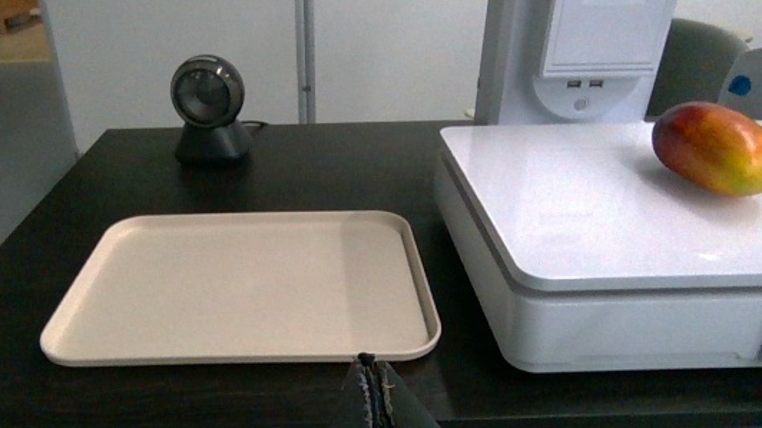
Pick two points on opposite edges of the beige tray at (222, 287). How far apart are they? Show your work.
Actual span: about 30.1 cm
Edge pixels: (69, 291), (426, 284)
Apparent span = sqrt((426 - 69)^2 + (291 - 284)^2) = 357 px
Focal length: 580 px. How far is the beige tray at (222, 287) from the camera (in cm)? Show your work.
Distance = focal length * actual span / apparent span = 580 * 30.1 / 357 = 48.9 cm
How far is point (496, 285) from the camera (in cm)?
40.0
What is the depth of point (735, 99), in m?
0.661
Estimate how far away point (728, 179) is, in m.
0.411
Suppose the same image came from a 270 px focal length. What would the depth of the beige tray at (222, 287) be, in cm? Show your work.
Distance = focal length * actual span / apparent span = 270 * 30.1 / 357 = 22.8 cm
